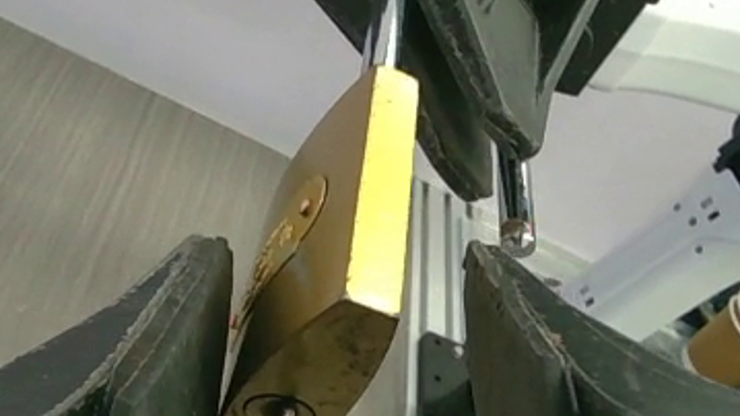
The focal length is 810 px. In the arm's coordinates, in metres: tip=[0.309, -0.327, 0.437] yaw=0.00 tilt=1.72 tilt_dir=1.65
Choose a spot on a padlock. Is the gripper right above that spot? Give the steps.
Padlock: pixel (314, 324)
Where the gripper would land: (346, 251)
Offset right in the picture ≈ -0.012 m
Offset up in the picture ≈ -0.030 m
Picture right, in the arm's axes = (cos(yaw), sin(yaw)) = (cos(0.00), sin(0.00)) = (1.000, 0.000)
Picture up, in the arm's axes = (-sin(yaw), cos(yaw)) = (0.000, 1.000)
Move = offset right × picture right + offset up × picture up = -0.012 × (1.000, 0.000) + (-0.030) × (0.000, 1.000) = (-0.012, -0.030) m
Target = tip + move = (0.309, -0.327) + (-0.012, -0.030) = (0.297, -0.357) m
Length of the move = √((-0.012)² + (-0.030)²) = 0.032 m
Lined up (within 0.02 m)? 0.032 ≥ 0.02, so no
